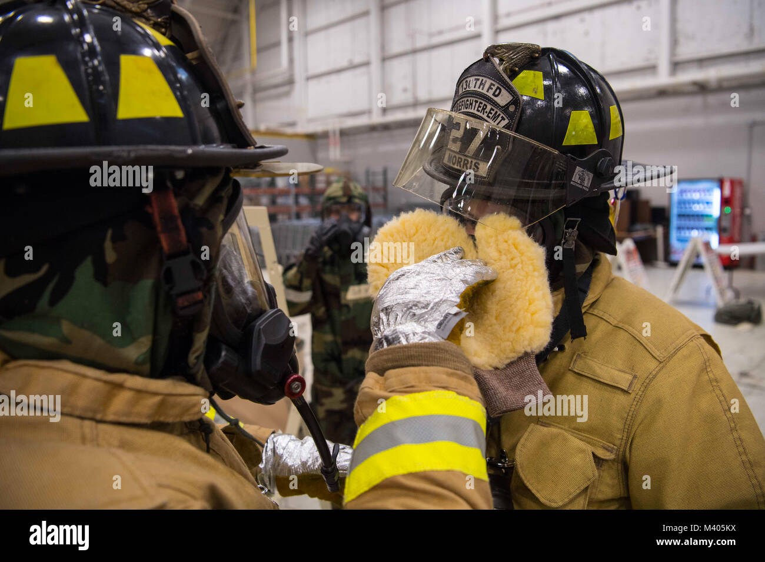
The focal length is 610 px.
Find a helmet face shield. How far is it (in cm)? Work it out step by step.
Pixel: (482, 169)
Opposite edges: (408, 152), (566, 190)
Size in the image = √((566 - 408)² + (190 - 152)²) = 163 px
True size ≈ 22.5 cm
Distance = focal length × true size / size in the image = 610 × 22.5 / 163 = 84.2 cm
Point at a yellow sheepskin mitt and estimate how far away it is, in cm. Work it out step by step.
Pixel: (496, 303)
Opposite edges: (401, 216), (549, 336)
Size in the image = √((549 - 401)² + (336 - 216)²) = 191 px
True size ≈ 24.0 cm
Distance = focal length × true size / size in the image = 610 × 24.0 / 191 = 76.6 cm
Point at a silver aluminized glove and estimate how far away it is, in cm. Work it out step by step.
Pixel: (425, 298)
Opposite edges: (373, 343), (482, 260)
Size in the image = √((482 - 373)² + (343 - 260)²) = 137 px
True size ≈ 15.8 cm
Distance = focal length × true size / size in the image = 610 × 15.8 / 137 = 70.4 cm
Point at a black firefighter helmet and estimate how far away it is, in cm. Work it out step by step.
Pixel: (527, 150)
Opposite edges: (458, 84), (614, 238)
Size in the image = √((614 - 458)² + (238 - 84)²) = 219 px
True size ≈ 30.1 cm
Distance = focal length × true size / size in the image = 610 × 30.1 / 219 = 83.8 cm
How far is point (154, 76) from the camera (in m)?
0.556
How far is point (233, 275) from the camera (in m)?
0.648
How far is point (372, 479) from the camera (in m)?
0.565
